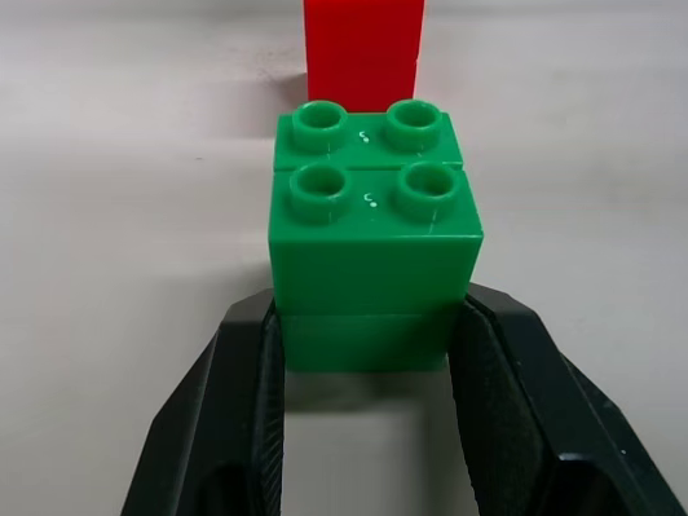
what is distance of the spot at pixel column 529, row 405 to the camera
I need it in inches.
2.5 in from the camera.
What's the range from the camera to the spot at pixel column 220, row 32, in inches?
Approximately 8.0 in.
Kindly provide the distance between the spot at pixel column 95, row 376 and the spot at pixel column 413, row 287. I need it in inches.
Somewhere around 2.7 in.
